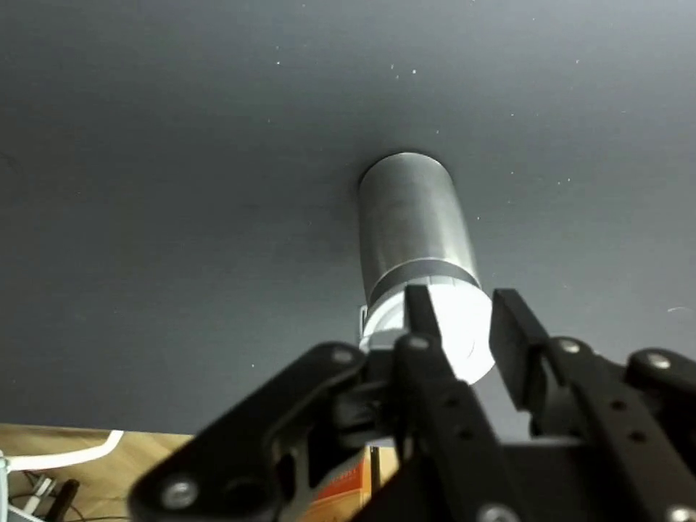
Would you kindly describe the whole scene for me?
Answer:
A black gripper reaches in from the bottom of the view toward a grey metallic cylinder with a white top, which stands on a dark, plain surface with a few light specks. Beyond the edge of the surface, at the bottom of the picture, there is a wood-toned floor with a white curved item, some cables and an orange-red object.
At what distance from the camera does the bottle at pixel (411, 217) appear (m)? Round it.
Answer:
about 0.40m
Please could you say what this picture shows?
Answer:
The picture shows a black robotic gripper over a dark surface, with its fingers near the white top of a grey metallic cylinder.
In this picture, how far from the camera is the surface at (93, 119) (m)? Round it.
Answer:
about 0.50m
The surface at (51, 206) — depth (m)? Round it.
Answer:
about 0.55m
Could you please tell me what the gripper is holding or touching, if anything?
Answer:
Possibly a white-topped metallic cylinder
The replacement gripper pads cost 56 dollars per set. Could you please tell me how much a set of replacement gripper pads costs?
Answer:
A set of replacement gripper pads costs 56 dollars.
